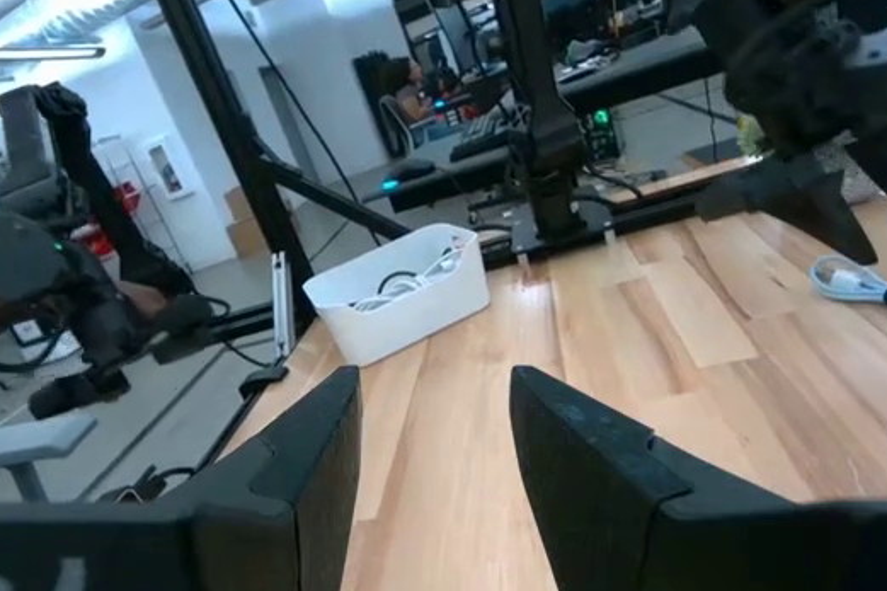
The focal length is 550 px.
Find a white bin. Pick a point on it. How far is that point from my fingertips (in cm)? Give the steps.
Where the fingertips would meet: pixel (443, 385), depth ≈ 10.9 cm
White bin: pixel (373, 332), depth ≈ 58.1 cm
Ahead = object depth - fingertip depth = 58.1 - 10.9 = 47.2 cm
Right of the fingertips ≈ -2.7 cm
Down from the fingertips ≈ 2.5 cm
Total distance = √(ahead² + right² + down²) = √(47.2² + (-2.7)² + 2.5²) = 47.3 cm
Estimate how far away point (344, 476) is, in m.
0.083
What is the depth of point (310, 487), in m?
0.063
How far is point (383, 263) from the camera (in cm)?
69.2
